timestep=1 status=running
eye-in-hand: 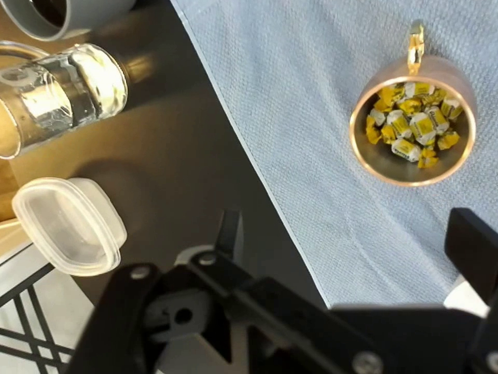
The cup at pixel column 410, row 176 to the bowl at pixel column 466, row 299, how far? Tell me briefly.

Just about 17.0 centimetres.

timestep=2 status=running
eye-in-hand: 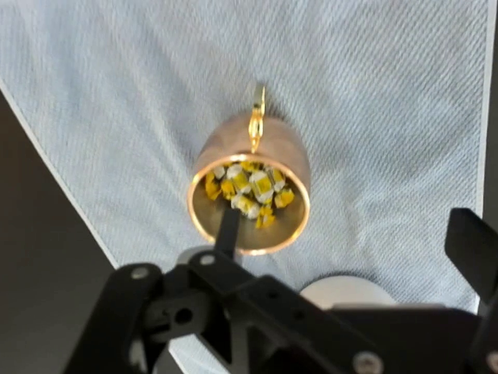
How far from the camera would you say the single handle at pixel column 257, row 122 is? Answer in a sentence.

The depth is 28.4 centimetres.

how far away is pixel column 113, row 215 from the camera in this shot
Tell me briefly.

Depth: 40.3 centimetres.

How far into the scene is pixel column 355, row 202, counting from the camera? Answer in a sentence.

I'd estimate 37.7 centimetres.

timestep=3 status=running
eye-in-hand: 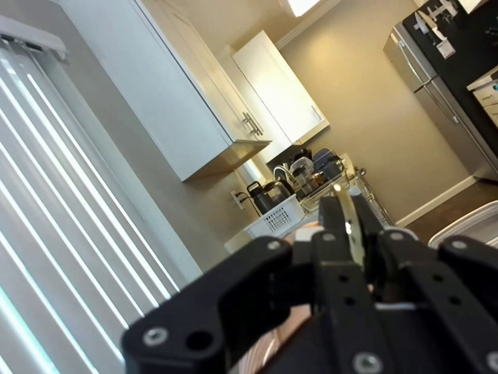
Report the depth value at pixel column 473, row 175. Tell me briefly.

Looks like 395.1 centimetres.

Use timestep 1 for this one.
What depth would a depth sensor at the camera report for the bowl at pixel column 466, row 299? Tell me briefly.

Depth: 39.1 centimetres.

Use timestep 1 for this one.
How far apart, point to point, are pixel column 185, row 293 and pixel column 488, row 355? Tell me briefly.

Just about 7.8 centimetres.

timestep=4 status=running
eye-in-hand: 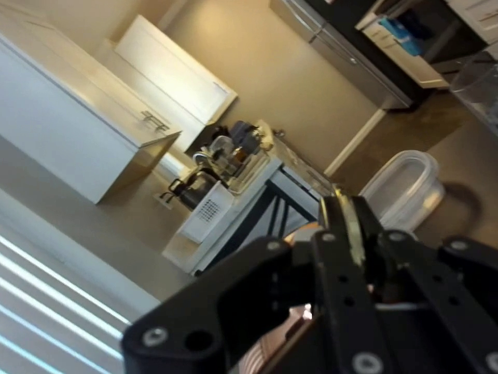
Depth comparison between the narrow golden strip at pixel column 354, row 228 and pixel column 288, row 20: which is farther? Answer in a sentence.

Pixel column 288, row 20 is further away.

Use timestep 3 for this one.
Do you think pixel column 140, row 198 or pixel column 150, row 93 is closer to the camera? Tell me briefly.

Pixel column 140, row 198, I think.

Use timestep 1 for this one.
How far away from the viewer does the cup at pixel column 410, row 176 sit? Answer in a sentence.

I'd say 32.6 centimetres.

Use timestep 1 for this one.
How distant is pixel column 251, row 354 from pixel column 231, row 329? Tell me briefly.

Best guess: 0.9 centimetres.

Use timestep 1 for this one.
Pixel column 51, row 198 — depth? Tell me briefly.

Roughly 62.5 centimetres from the viewpoint.

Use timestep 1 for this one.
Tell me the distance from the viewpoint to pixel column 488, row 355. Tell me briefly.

Roughly 6.8 centimetres.

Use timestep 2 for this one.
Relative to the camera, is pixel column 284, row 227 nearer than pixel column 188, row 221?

Yes.

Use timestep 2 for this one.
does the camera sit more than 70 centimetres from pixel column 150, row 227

No.

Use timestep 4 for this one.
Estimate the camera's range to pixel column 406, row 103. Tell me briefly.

Roughly 361.3 centimetres from the viewpoint.

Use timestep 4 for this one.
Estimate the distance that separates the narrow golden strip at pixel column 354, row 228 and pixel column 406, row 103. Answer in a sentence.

It comes to 387.5 centimetres.

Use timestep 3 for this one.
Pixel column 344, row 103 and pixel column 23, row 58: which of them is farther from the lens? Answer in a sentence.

Pixel column 344, row 103 is further.

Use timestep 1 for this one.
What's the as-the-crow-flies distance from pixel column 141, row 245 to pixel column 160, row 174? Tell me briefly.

Around 15.9 centimetres, point to point.

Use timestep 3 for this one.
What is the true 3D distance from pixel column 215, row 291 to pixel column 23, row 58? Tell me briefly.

~164.6 centimetres

